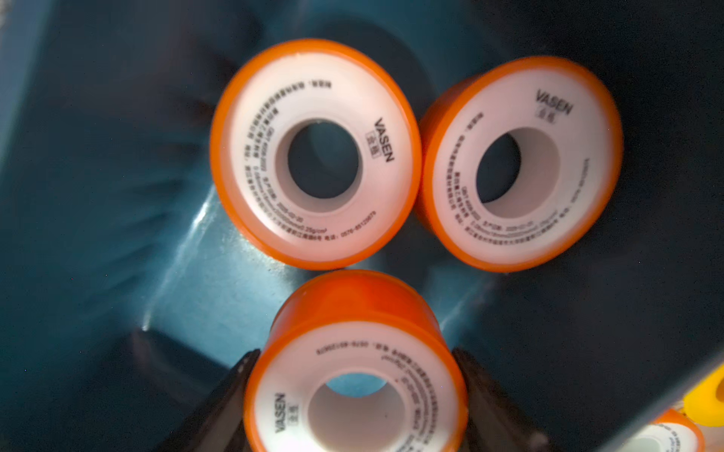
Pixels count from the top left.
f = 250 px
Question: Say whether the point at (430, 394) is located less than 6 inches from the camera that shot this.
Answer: Yes.

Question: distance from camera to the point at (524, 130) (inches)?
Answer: 3.7 inches.

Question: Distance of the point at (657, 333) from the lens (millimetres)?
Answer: 87 millimetres.

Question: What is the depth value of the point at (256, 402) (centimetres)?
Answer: 7.1 centimetres.

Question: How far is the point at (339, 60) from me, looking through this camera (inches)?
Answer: 3.1 inches.

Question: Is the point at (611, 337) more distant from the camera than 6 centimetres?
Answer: Yes.

